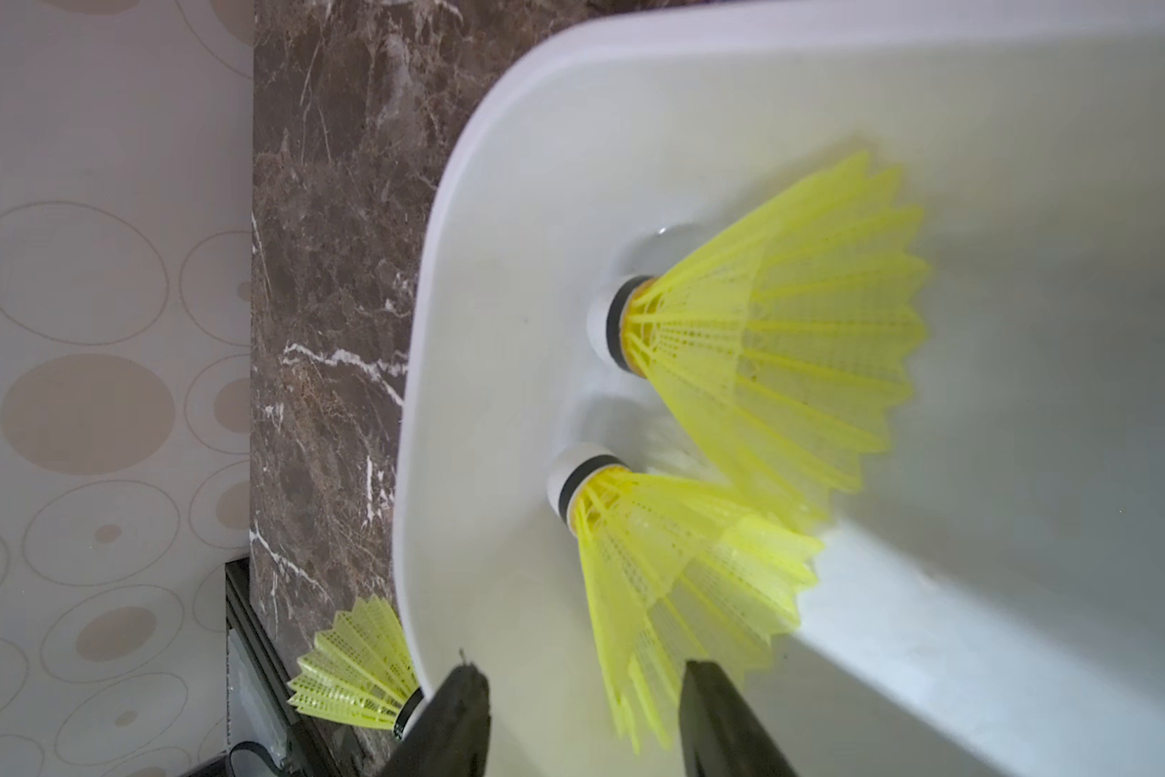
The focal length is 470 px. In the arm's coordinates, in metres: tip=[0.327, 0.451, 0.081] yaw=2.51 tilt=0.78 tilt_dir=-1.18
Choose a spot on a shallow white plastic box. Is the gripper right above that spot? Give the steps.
Shallow white plastic box: pixel (1015, 680)
Where the gripper would land: (724, 583)
Gap right in the picture ≈ 0.067 m
Gap up in the picture ≈ -0.002 m
Picture right, in the arm's axes = (cos(yaw), sin(yaw)) = (cos(2.51), sin(2.51)) = (-0.807, 0.590)
Picture up, in the arm's axes = (-sin(yaw), cos(yaw)) = (-0.590, -0.807)
Move = gap right × picture right + gap up × picture up = 0.067 × (-0.807, 0.590) + (-0.002) × (-0.590, -0.807) = (-0.053, 0.041) m
Target = tip + move = (0.327, 0.451) + (-0.053, 0.041) = (0.274, 0.492) m
Length of the move = √((-0.053)² + 0.041²) = 0.067 m
Lined up (within 0.02 m)? 0.067 ≥ 0.02, so no
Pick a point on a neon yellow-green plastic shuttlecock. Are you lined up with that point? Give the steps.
Neon yellow-green plastic shuttlecock: pixel (355, 683)
Where the gripper would land: (724, 583)
Gap right in the picture ≈ -0.179 m
Gap up in the picture ≈ -0.089 m
Picture right, in the arm's axes = (cos(yaw), sin(yaw)) = (cos(2.51), sin(2.51)) = (-0.807, 0.590)
Picture up, in the arm's axes = (-sin(yaw), cos(yaw)) = (-0.590, -0.807)
Move = gap right × picture right + gap up × picture up = -0.179 × (-0.807, 0.590) + (-0.089) × (-0.590, -0.807) = (0.197, -0.034) m
Target = tip + move = (0.327, 0.451) + (0.197, -0.034) = (0.524, 0.417) m
Length of the move = √(0.197² + (-0.034)²) = 0.200 m
Lined up (within 0.02 m)? 0.200 ≥ 0.02, so no
